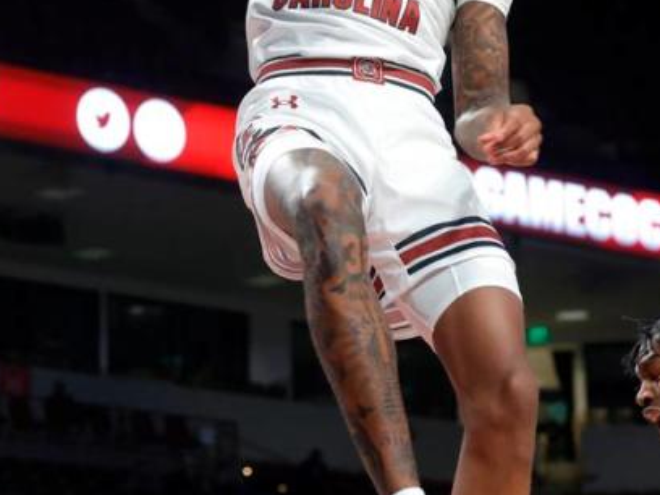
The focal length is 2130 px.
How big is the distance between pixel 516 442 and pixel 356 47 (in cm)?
93

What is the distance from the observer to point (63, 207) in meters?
23.6

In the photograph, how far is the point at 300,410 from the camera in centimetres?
2871

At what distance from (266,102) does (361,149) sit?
0.90 ft

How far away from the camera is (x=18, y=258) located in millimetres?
26215

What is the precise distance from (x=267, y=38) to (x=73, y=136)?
15.4 metres

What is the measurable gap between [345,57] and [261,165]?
33 cm

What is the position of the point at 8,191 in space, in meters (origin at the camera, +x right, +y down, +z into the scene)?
(-3.45, -0.60, 22.77)

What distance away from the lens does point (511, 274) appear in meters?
4.62

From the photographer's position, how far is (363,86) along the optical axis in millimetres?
4640

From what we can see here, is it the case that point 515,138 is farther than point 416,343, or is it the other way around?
point 416,343

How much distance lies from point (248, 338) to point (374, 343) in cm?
2488

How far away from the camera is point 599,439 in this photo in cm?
3050

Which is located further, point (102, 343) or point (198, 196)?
point (102, 343)

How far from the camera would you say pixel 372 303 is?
14.0 feet

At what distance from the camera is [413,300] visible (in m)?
4.56

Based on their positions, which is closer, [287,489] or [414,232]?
[414,232]

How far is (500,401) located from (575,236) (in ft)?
62.4

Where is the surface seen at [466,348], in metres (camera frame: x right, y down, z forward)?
(0.29, 0.21, 4.49)

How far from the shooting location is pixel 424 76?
479 centimetres

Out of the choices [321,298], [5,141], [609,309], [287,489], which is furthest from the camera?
[609,309]

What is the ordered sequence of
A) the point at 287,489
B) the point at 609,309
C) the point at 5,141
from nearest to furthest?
the point at 5,141, the point at 287,489, the point at 609,309

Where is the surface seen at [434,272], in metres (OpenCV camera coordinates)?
(0.22, 0.05, 4.53)
